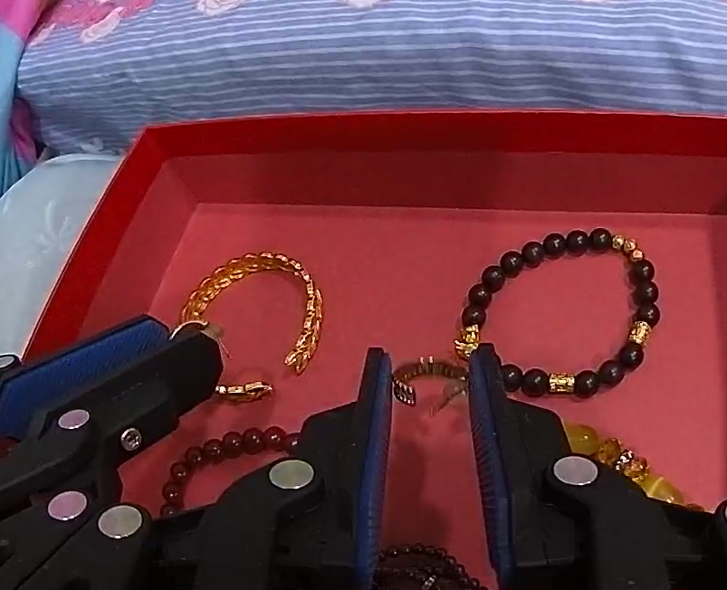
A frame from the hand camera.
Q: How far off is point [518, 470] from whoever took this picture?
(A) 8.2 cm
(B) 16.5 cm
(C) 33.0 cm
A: A
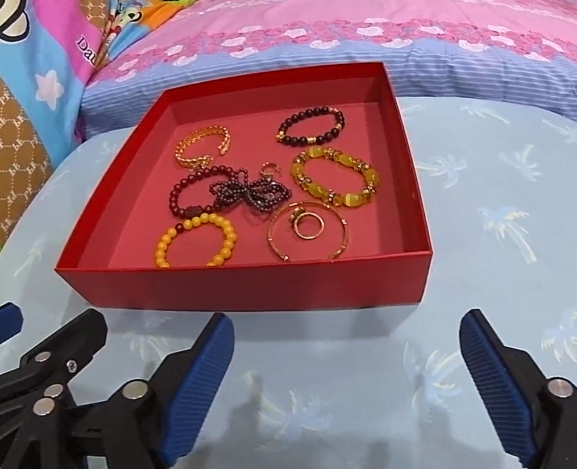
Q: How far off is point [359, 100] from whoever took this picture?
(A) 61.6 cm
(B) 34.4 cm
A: B
